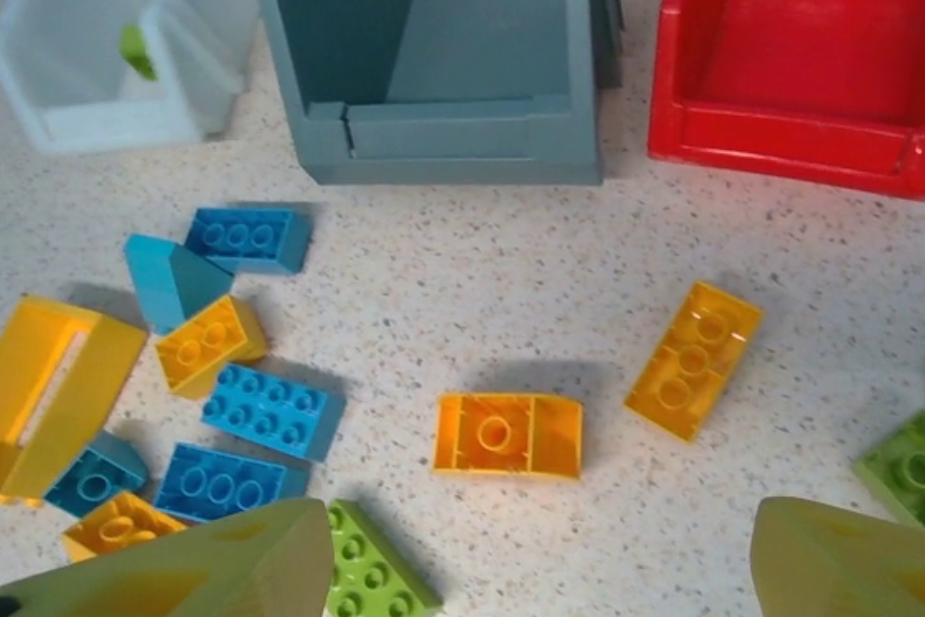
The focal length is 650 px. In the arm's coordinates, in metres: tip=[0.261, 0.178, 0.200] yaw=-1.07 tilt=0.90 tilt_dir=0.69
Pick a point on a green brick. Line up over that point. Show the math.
Green brick: at (917, 472)
Spot straight below the gripper: (647, 562)
Gap right in the image: about 0.101 m
Gap up in the image: about 0.028 m
Image right, in the arm's axes = (cos(yaw), sin(yaw)) = (cos(-1.07), sin(-1.07)) = (0.480, -0.877)
Image up, in the arm's axes = (-sin(yaw), cos(yaw)) = (0.877, 0.480)
Move = gap right * image right + gap up * image up = 0.101 * (0.480, -0.877) + 0.028 * (0.877, 0.480) = (0.073, -0.075) m
New position = tip + move = (0.261, 0.178) + (0.073, -0.075) = (0.334, 0.103) m
Distance to move = sqrt(0.073^2 + (-0.075)^2) = 0.105 m
Lined up already (within 0.02 m)? 0.105 >= 0.02, so no
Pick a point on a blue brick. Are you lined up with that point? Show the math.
Blue brick: at (287, 416)
Spot straight below the gripper: (647, 562)
Gap right in the image: about -0.161 m
Gap up in the image: about 0.066 m
Image right, in the arm's axes = (cos(yaw), sin(yaw)) = (cos(-1.07), sin(-1.07)) = (0.480, -0.877)
Image up, in the arm's axes = (-sin(yaw), cos(yaw)) = (0.877, 0.480)
Move = gap right * image right + gap up * image up = -0.161 * (0.480, -0.877) + 0.066 * (0.877, 0.480) = (-0.019, 0.173) m
New position = tip + move = (0.261, 0.178) + (-0.019, 0.173) = (0.242, 0.351) m
Distance to move = sqrt((-0.019)^2 + 0.173^2) = 0.174 m
Lined up (within 0.02 m)? 0.174 >= 0.02, so no
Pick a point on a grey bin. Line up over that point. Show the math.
Grey bin: at (446, 20)
Spot straight below the gripper: (647, 562)
Gap right in the image: about -0.097 m
Gap up in the image: about 0.308 m
Image right, in the arm's axes = (cos(yaw), sin(yaw)) = (cos(-1.07), sin(-1.07)) = (0.480, -0.877)
Image up, in the arm's axes = (-sin(yaw), cos(yaw)) = (0.877, 0.480)
Move = gap right * image right + gap up * image up = -0.097 * (0.480, -0.877) + 0.308 * (0.877, 0.480) = (0.224, 0.233) m
New position = tip + move = (0.261, 0.178) + (0.224, 0.233) = (0.485, 0.411) m
Distance to move = sqrt(0.224^2 + 0.233^2) = 0.323 m
Lined up already (within 0.02 m)? 0.323 >= 0.02, so no
